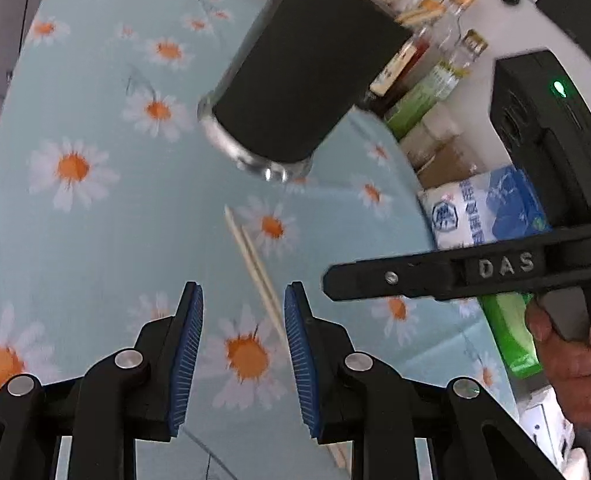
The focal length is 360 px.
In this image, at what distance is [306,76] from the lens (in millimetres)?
233

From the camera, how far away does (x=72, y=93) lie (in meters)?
0.222

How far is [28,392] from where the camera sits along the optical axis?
5.8cm

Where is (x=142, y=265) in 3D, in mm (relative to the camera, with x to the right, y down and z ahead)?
(-87, 16, 194)

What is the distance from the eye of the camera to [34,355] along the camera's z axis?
0.437ft

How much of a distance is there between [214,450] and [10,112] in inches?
9.96

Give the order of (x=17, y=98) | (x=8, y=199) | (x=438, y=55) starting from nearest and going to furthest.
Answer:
1. (x=8, y=199)
2. (x=17, y=98)
3. (x=438, y=55)

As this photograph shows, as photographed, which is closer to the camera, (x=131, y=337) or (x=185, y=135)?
(x=131, y=337)

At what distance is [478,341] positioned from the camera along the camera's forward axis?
0.360m

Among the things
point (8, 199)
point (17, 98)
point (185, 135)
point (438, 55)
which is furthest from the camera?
point (438, 55)

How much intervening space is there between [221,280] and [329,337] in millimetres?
139

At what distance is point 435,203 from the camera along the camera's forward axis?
0.417 metres

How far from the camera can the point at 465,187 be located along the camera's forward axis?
0.403 m

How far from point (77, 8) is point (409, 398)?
1.434ft

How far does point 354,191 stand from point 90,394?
33.1 centimetres

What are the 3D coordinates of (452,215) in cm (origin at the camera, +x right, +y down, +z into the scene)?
(19.1, -2.6, 40.6)

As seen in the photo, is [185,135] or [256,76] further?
[185,135]

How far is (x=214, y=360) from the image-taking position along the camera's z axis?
0.191 m

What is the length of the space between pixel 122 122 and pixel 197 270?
0.424ft

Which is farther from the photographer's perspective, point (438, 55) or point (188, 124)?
point (438, 55)

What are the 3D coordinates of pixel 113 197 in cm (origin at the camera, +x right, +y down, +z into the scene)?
(-11.4, -2.6, 20.5)

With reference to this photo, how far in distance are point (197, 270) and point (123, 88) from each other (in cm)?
17.2

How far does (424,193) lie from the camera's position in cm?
44.0
